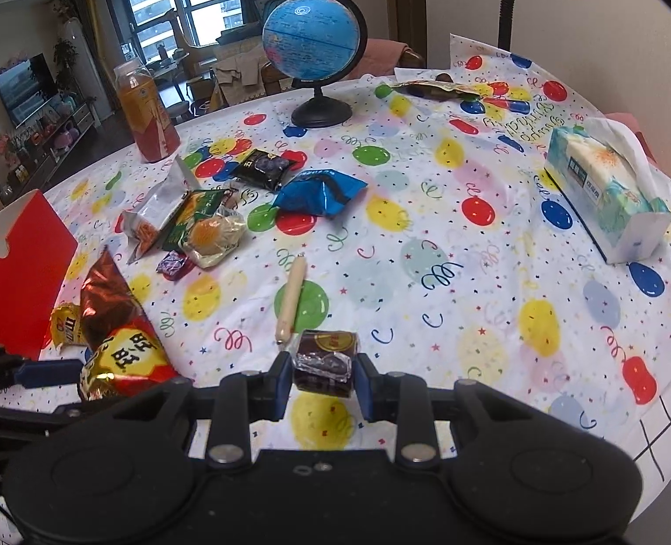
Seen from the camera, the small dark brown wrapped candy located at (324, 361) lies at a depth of 0.140 m.
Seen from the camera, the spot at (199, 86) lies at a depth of 2.546 m.
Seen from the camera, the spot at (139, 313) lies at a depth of 0.225 m.
